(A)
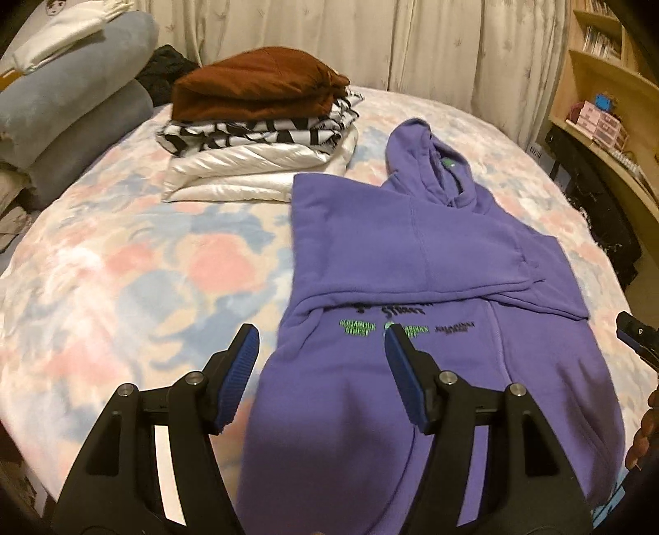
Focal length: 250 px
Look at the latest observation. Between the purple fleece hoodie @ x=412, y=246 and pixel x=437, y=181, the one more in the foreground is the purple fleece hoodie @ x=412, y=246.
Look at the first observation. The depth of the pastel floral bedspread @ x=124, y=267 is 24 cm.
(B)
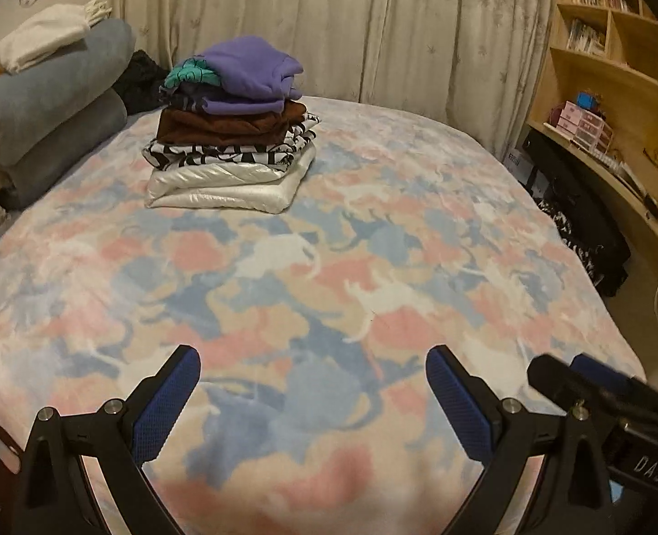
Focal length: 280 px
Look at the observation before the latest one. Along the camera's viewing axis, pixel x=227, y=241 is 29 cm out.
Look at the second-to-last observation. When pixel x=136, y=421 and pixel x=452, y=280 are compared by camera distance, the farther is pixel x=452, y=280.
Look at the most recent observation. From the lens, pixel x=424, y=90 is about 114 cm away.
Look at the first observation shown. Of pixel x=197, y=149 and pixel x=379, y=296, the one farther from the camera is pixel x=197, y=149.
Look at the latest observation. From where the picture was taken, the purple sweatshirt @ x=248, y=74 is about 37 cm away.
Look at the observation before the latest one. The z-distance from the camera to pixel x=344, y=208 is 33 cm.
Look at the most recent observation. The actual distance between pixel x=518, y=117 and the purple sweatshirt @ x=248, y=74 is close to 132 cm.
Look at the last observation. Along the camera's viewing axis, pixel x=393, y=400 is 28 cm out.
